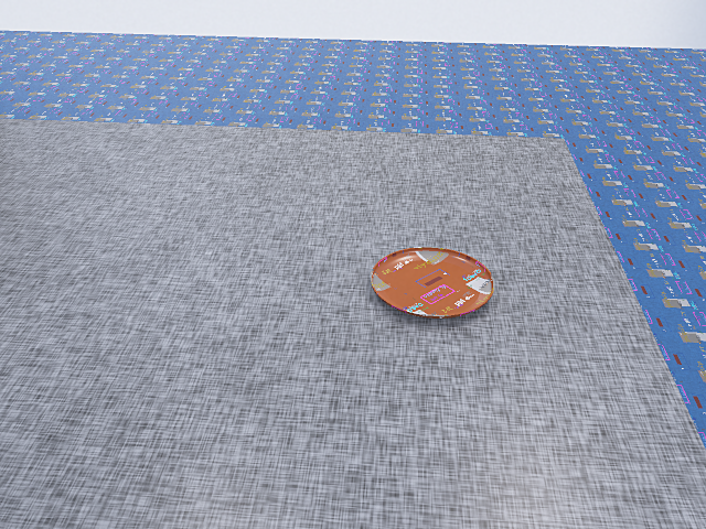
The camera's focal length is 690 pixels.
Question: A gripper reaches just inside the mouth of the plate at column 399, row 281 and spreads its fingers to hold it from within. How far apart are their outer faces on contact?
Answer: 5.6 in

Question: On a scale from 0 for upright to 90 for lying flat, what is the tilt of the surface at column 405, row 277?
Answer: 90 degrees

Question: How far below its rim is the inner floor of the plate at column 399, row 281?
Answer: 0.4 in

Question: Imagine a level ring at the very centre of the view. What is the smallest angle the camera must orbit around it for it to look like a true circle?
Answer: 57 degrees

